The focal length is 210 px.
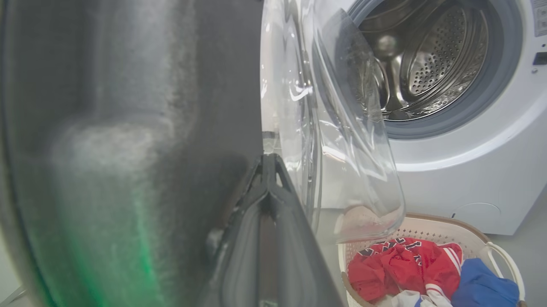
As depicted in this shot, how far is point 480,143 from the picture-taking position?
0.445m

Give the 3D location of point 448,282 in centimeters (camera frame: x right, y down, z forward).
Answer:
(35.2, 27.0, 39.5)

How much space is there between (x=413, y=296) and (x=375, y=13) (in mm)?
550

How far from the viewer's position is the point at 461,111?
17.02 inches

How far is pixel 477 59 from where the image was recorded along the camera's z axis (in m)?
0.390

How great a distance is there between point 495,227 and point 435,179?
0.784 ft

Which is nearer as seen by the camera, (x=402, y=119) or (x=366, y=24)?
(x=366, y=24)

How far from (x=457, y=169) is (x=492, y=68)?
0.734 feet

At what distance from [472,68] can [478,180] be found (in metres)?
0.263

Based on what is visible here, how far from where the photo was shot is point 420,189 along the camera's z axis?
530 millimetres

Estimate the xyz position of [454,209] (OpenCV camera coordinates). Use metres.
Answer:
(0.483, 0.165, 0.532)

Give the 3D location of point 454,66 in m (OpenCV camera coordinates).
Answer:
(0.379, -0.170, 0.415)

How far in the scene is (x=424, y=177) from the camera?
1.671 ft

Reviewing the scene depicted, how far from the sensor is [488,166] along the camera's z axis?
1.469 feet

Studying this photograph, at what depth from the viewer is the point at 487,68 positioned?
1.277 feet

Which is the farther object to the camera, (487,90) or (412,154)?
(412,154)

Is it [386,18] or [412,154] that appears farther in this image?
[412,154]

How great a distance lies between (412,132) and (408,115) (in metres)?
0.041

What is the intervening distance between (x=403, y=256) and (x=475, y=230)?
0.536ft

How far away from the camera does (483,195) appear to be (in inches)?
19.21

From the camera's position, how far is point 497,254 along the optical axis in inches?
15.01
